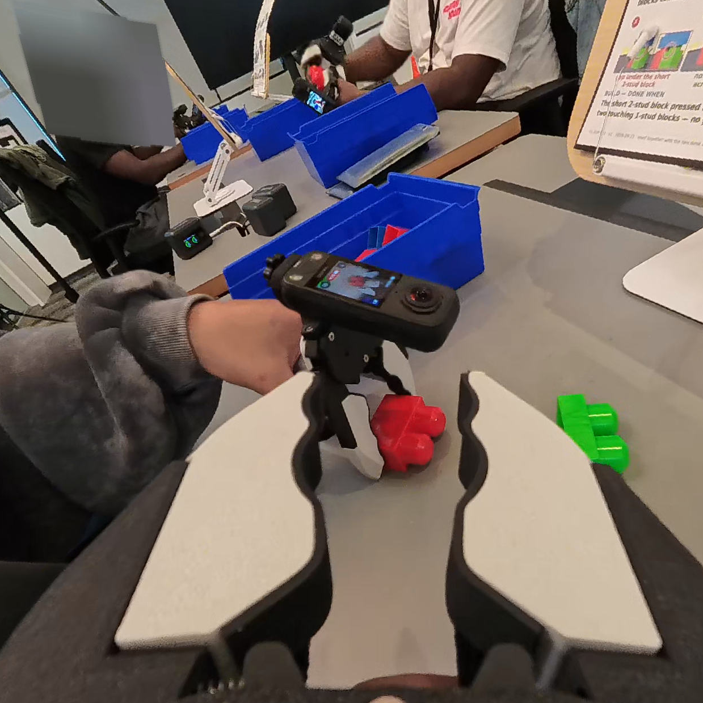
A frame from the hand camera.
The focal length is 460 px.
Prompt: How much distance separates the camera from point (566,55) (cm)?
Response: Somewhere near 133.8 cm.

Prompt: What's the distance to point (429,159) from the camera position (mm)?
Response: I'd say 945 mm.

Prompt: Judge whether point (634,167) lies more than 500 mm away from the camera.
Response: No

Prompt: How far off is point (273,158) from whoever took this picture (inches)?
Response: Close to 63.9 in.

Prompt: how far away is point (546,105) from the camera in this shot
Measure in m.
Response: About 1.251 m.

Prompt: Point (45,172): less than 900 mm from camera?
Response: No

